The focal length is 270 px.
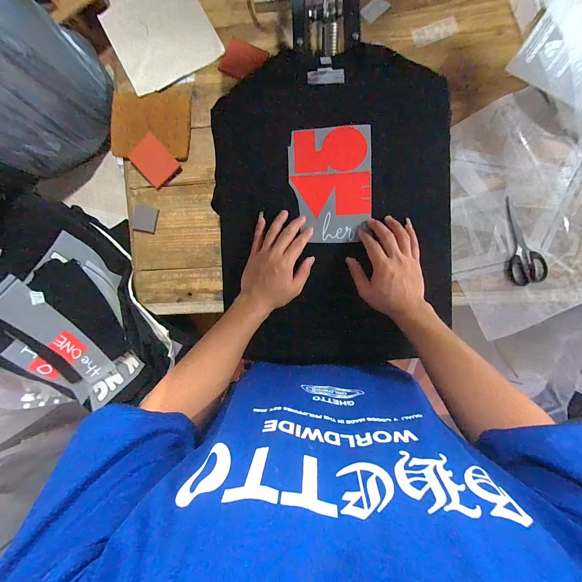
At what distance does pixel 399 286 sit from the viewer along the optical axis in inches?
16.27

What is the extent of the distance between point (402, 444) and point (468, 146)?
0.617 metres

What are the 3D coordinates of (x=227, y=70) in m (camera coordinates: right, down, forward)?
(-0.144, -0.498, 0.609)

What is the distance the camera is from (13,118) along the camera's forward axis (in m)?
0.544

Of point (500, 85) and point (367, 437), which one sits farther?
point (500, 85)

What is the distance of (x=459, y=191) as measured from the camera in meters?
0.586

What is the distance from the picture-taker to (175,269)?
2.107ft

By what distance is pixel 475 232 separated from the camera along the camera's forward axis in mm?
588

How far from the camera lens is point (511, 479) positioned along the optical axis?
0.776 ft

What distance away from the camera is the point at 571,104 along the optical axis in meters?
0.502

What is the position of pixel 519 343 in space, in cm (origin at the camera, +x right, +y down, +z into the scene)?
(75.7, 17.2, 89.2)

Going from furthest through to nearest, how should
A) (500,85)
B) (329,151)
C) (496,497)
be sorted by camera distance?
(500,85) → (329,151) → (496,497)

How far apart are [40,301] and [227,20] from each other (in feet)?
2.614

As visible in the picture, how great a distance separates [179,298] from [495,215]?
0.735 metres

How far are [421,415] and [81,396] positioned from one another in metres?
0.838

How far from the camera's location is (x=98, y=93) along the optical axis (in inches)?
24.96

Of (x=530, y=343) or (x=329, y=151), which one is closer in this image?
(x=329, y=151)

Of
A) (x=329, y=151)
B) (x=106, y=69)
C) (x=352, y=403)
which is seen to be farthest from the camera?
(x=106, y=69)

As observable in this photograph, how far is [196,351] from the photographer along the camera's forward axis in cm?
39.2

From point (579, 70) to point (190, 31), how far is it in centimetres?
78.3

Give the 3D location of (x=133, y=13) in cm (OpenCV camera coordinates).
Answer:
(-37.0, -65.3, 63.3)

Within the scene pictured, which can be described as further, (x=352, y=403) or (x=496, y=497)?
(x=352, y=403)

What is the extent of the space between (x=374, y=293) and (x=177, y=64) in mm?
680
